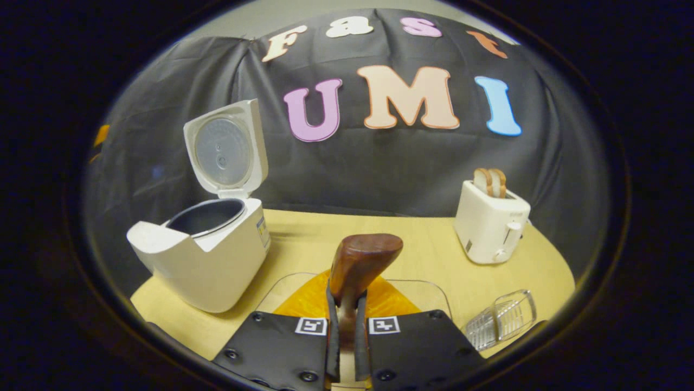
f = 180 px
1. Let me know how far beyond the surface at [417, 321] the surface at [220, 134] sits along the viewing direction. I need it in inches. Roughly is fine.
8
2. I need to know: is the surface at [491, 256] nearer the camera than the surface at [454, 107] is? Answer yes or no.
Yes.
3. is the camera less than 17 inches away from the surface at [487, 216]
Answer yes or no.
Yes.
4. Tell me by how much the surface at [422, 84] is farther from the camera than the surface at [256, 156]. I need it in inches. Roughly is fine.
7
